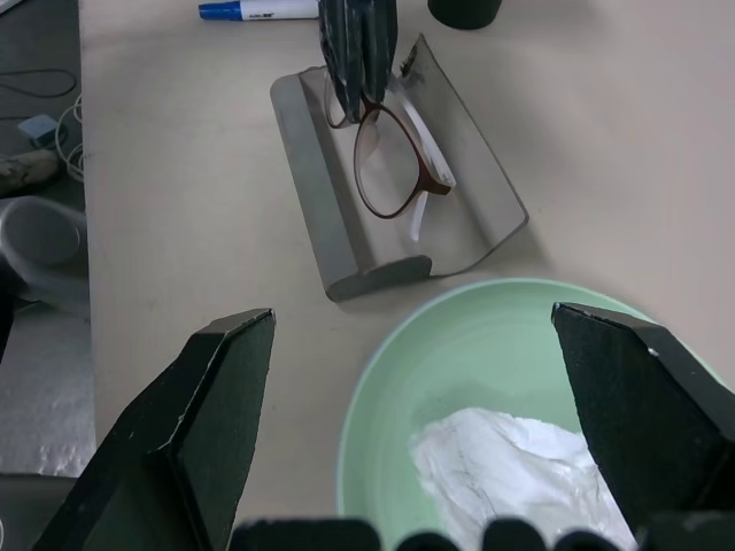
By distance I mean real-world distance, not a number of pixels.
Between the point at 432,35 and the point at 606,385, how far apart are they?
0.314 metres

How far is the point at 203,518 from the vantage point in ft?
0.211

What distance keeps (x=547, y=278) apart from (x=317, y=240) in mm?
125

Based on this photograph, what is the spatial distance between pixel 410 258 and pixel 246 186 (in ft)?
0.332

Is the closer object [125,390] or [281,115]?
[125,390]

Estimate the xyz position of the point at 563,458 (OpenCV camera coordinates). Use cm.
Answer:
(8.5, 7.6, 19.0)

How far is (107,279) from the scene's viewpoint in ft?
0.735

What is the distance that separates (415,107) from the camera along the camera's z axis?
0.269m

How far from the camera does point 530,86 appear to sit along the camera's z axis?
0.310 metres

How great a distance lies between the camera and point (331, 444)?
19.7cm

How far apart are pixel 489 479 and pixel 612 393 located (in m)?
0.124

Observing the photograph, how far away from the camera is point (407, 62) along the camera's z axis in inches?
10.58

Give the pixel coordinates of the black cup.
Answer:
(465, 10)

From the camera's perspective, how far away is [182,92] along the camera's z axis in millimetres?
284

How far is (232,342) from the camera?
78 mm

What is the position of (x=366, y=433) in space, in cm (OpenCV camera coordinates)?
(0.3, 6.8, 19.7)

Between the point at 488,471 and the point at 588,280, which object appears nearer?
the point at 488,471

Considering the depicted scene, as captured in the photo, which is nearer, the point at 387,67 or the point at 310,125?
the point at 387,67
